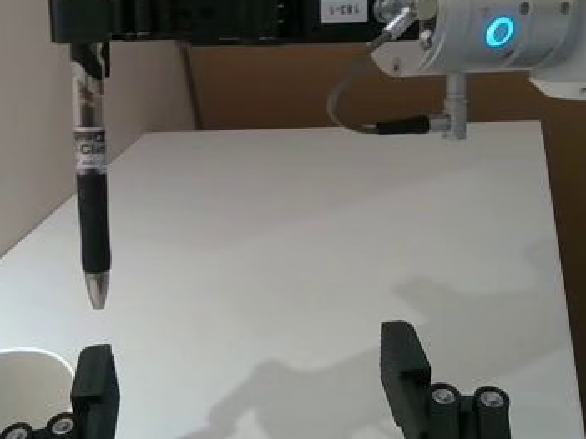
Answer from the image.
Give me the direct distance from the pen at pixel (87, 136) to the spot at (30, 35). (Unit: metres)
Answer:
Just about 0.489 m.
What's the distance to the pen at pixel (87, 136) from the camera position? (Unit: metres)
Answer:
It's roughly 0.245 m from the lens.
From the camera, how far is the spot at (30, 35)? (Unit: metres)
Answer:
Approximately 0.660 m.
Depth check: which is nearer the camera, the spot at (474, 356) or the spot at (146, 131)?
Answer:
the spot at (474, 356)
Estimate how far from the lens the spot at (414, 316) is. (Unit: metres)
Answer:
Looks like 0.502 m.
Let me know the depth of the spot at (316, 276). (Unit: metres)
Answer:
About 0.560 m from the camera.
what is distance of the spot at (222, 241) to the camera
(Unit: metres)
Answer:
Somewhere near 0.627 m.
